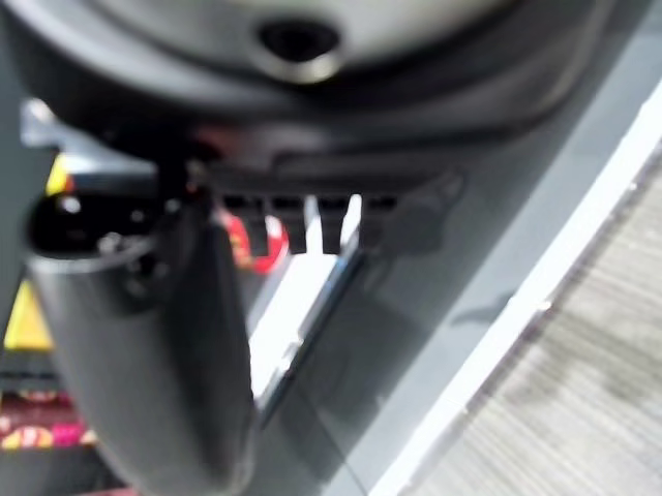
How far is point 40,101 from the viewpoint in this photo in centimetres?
5.1

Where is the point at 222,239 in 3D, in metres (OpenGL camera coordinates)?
(-0.025, 0.004, -0.072)

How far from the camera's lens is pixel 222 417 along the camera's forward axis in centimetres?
7.8

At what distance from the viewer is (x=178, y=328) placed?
6.4cm

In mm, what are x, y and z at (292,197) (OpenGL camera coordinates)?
(-9, 15, -78)

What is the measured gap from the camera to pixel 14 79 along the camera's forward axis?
0.32 m

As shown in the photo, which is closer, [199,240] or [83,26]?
[83,26]

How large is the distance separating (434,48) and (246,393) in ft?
0.30

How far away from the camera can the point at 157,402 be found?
0.220 feet

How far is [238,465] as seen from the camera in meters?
0.09

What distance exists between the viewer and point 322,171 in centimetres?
6.4

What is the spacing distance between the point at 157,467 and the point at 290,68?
8.8 centimetres

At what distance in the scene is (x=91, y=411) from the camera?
0.07m

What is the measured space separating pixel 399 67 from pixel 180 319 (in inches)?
2.38

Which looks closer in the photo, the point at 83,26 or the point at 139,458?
the point at 83,26

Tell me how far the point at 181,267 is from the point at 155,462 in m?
0.05

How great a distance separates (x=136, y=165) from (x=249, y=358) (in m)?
0.06

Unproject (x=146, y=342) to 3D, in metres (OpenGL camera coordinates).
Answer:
(-0.035, -0.016, -0.061)

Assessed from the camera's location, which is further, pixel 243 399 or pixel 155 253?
pixel 243 399

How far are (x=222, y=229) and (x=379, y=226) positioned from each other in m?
0.05

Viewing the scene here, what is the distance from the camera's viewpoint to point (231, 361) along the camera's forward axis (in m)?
0.08
